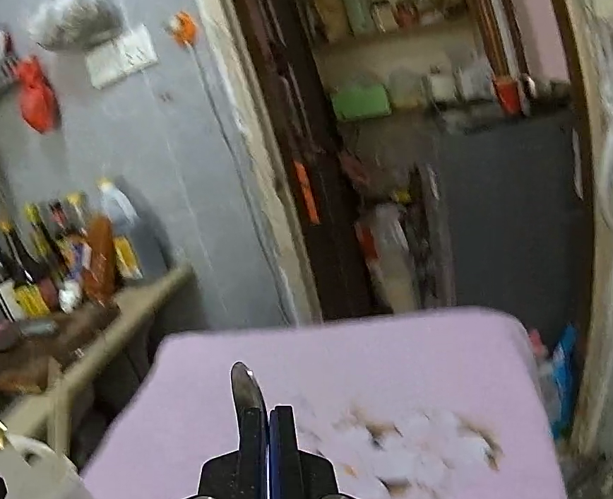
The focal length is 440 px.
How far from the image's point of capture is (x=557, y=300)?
1.20 meters

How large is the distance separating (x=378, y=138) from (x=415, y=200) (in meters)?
0.35

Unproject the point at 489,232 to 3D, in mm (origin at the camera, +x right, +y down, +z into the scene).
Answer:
(522, -61, 1163)

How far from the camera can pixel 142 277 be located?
2.962 feet

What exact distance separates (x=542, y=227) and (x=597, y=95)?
534 millimetres

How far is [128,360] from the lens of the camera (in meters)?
0.94

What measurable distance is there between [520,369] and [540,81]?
1.03 metres

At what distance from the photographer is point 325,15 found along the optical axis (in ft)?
6.03

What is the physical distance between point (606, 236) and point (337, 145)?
119.5cm

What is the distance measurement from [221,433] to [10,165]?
1.01 metres

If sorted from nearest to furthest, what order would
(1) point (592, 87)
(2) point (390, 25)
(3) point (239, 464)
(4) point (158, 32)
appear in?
(3) point (239, 464) < (1) point (592, 87) < (4) point (158, 32) < (2) point (390, 25)

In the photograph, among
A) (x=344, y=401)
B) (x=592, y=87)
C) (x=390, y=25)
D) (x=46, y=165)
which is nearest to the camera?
(x=344, y=401)

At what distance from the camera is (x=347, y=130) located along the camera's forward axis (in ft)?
6.58

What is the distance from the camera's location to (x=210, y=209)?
92.2cm

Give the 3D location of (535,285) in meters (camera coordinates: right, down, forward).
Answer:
(0.705, 0.087, 1.198)

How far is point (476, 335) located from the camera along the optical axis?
0.48 m

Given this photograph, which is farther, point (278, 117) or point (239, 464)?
point (278, 117)

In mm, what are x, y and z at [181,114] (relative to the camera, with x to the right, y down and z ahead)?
(-251, -287, 850)

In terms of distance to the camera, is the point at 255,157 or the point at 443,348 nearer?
the point at 443,348

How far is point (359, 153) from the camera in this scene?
201.6cm

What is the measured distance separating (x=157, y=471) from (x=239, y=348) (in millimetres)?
215

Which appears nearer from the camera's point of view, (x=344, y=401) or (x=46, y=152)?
(x=344, y=401)

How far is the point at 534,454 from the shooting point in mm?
306
